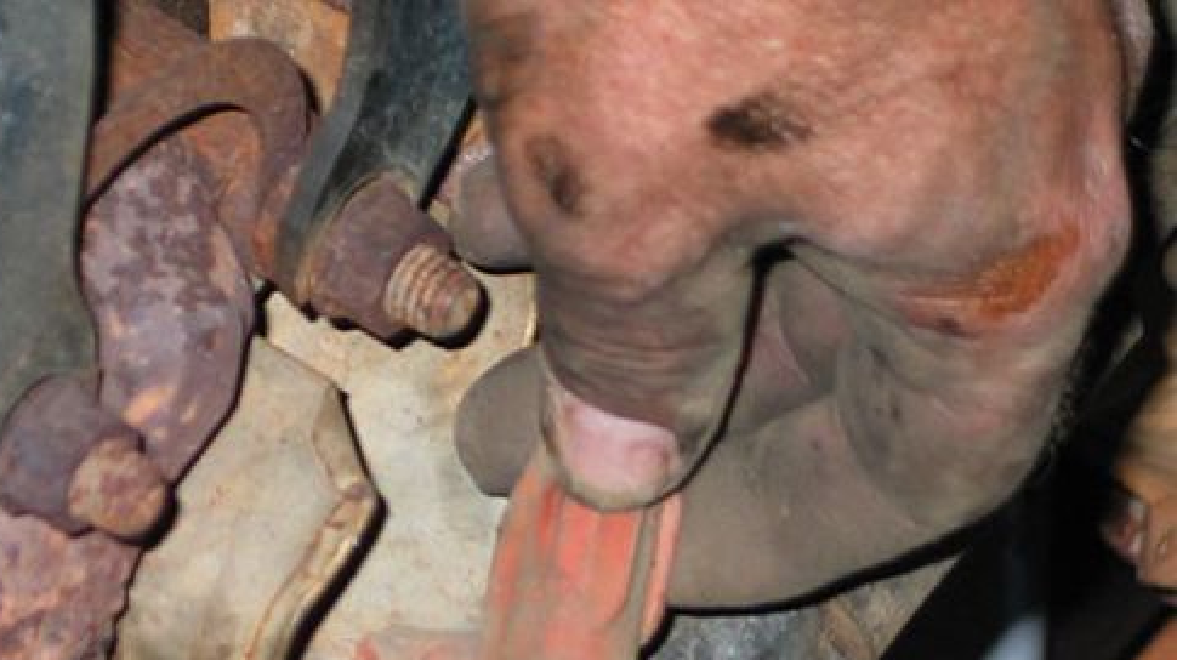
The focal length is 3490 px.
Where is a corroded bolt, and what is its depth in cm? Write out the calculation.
Position in the image: (117, 491)
Edges: (88, 452), (151, 532)
Size in pixels = √((151 − 88)² + (532 − 452)²) = 102 px
Physical size ≈ 1.6 cm
Distance = focal length × physical size ÷ size in pixels = 3490 × 1.6 ÷ 102 = 54.7 cm
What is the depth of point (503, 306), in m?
0.626
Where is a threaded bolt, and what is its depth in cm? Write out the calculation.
Position in the image: (433, 292)
Edges: (394, 268), (472, 321)
Size in pixels = √((472 − 394)² + (321 − 268)²) = 94 px
Physical size ≈ 1.5 cm
Distance = focal length × physical size ÷ size in pixels = 3490 × 1.5 ÷ 94 = 55.7 cm
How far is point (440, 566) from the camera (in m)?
0.622
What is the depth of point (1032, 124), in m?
0.506
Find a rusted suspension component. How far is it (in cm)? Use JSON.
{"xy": [52, 636], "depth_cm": 55.7}
